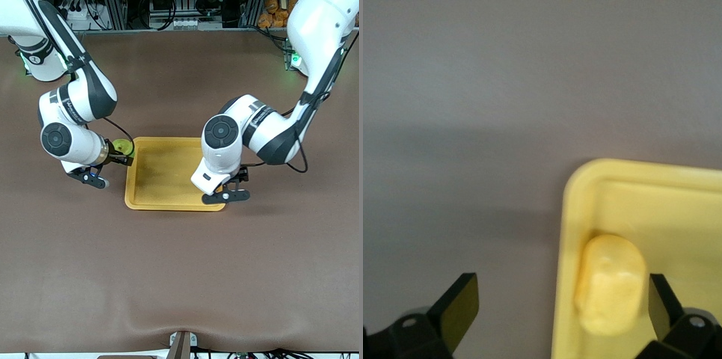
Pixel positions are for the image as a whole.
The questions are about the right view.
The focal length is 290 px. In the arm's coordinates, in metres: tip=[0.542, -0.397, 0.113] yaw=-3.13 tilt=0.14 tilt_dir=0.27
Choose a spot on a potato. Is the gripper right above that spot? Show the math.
Potato: pixel (610, 284)
Where the gripper would land: (587, 232)
Gap right in the image: about 0.024 m
Gap up in the image: about -0.034 m
Image right, in the arm's axes = (cos(yaw), sin(yaw)) = (cos(-3.13), sin(-3.13)) = (-1.000, -0.012)
Image up, in the arm's axes = (-sin(yaw), cos(yaw)) = (0.012, -1.000)
Move = gap right * image right + gap up * image up = 0.024 * (-1.000, -0.012) + (-0.034) * (0.012, -1.000) = (-0.024, 0.034) m
New position = tip + move = (0.542, -0.397) + (-0.024, 0.034) = (0.518, -0.363) m
Distance to move = sqrt((-0.024)^2 + 0.034^2) = 0.042 m
Lined up (within 0.02 m)? 0.042 >= 0.02, so no
